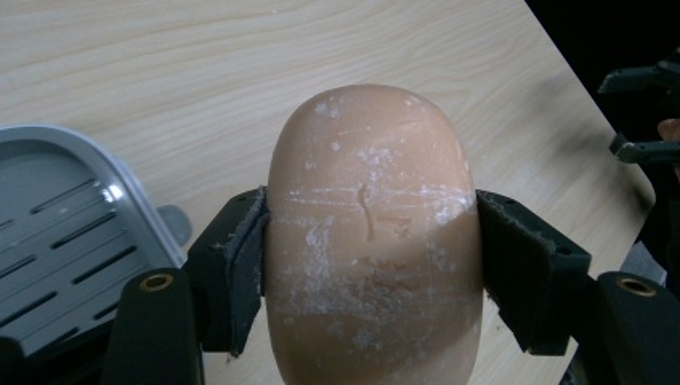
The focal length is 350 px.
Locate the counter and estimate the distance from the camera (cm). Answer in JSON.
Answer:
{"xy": [199, 72], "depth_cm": 22.6}

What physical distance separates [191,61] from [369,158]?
0.197m

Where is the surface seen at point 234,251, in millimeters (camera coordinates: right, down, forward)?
(-21, 11, 68)

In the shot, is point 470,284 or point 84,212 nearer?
point 470,284

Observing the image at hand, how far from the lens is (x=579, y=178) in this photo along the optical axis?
38.1 centimetres

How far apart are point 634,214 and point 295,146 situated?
0.486 meters

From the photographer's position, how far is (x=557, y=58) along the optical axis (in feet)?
1.461

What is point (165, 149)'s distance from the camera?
0.202m

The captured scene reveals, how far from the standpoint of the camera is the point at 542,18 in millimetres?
481

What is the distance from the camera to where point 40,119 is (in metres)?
0.180

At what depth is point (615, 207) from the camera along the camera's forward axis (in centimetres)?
39.4

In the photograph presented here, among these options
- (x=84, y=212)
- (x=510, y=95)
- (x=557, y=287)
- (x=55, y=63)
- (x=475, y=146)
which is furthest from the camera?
(x=510, y=95)

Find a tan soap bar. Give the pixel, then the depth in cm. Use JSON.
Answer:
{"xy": [372, 233], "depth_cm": 7.3}

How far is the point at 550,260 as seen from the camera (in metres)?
0.065

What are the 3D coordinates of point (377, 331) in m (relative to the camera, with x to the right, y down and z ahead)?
(0.008, 0.029, 0.072)

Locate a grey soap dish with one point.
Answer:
[71, 241]

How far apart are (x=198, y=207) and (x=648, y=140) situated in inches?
21.62

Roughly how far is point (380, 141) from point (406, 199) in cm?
1.4

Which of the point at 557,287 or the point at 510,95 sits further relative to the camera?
the point at 510,95

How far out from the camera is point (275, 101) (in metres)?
0.244
